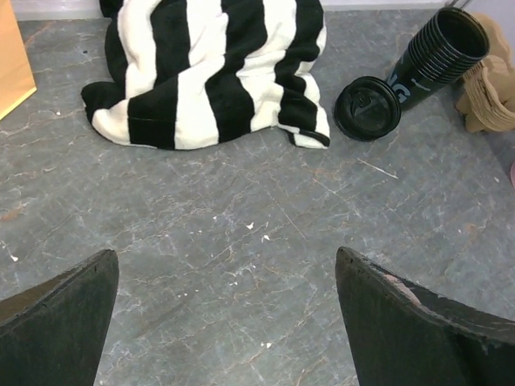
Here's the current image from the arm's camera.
Question: For my lab report, what is the width of the ribbed black cup at <448, 45>?
Answer: The physical width of the ribbed black cup at <448, 45> comes out to 8.4 cm.

Question: Which is the closer of the two, the striped cloth or the black lid at <369, 106>?
Answer: Looking at the striped cloth and the black lid at <369, 106>, what sits nearer the lens is the striped cloth.

Question: i need the depth for the ribbed black cup at <448, 45>
Answer: The distance between the camera and the ribbed black cup at <448, 45> comes out to 48.9 cm.

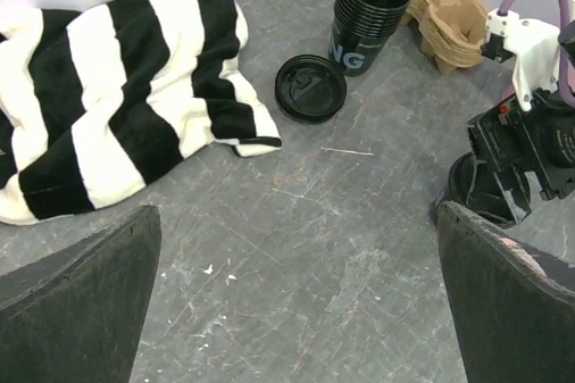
Question: For my lab report, what is the width of the black lid?
Answer: The physical width of the black lid comes out to 9.3 cm.

Question: i need the depth for the cup
Answer: The distance between the camera and the cup comes out to 58.3 cm.

